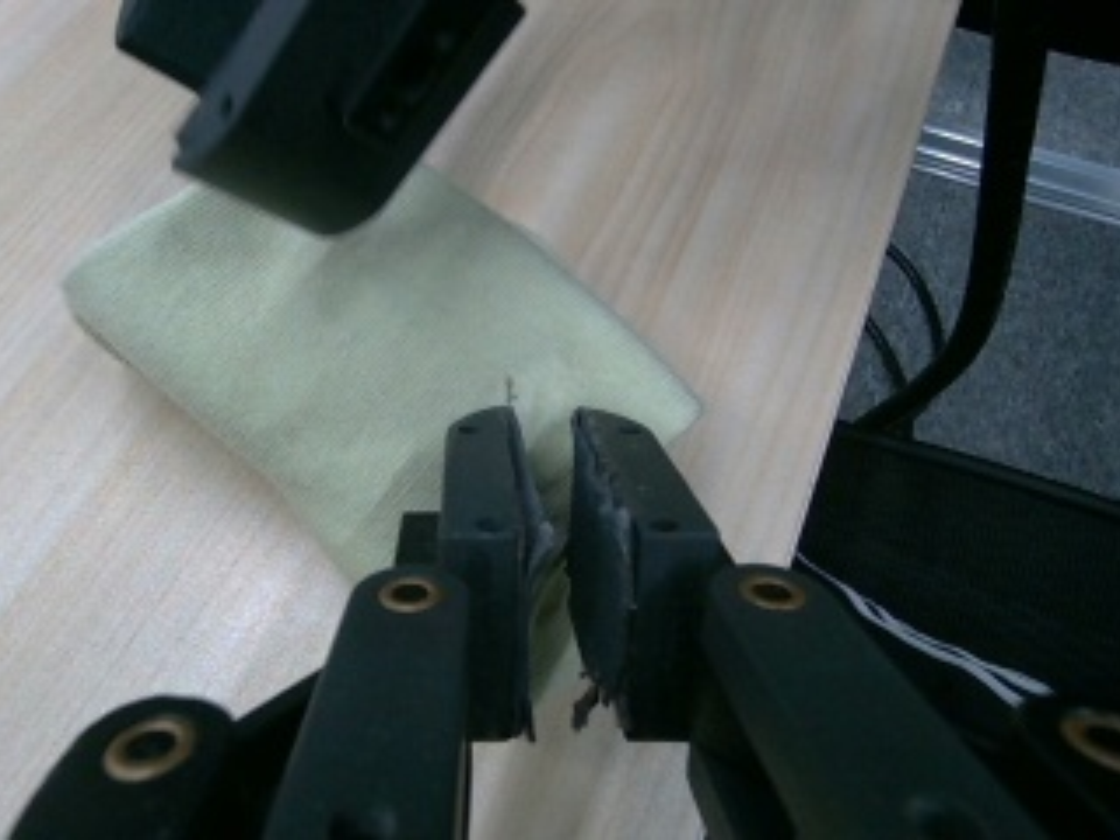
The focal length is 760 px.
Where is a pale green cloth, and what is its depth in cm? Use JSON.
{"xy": [327, 344], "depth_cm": 10.6}
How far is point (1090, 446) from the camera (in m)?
0.713
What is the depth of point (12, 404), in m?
0.137
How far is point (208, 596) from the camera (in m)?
0.122
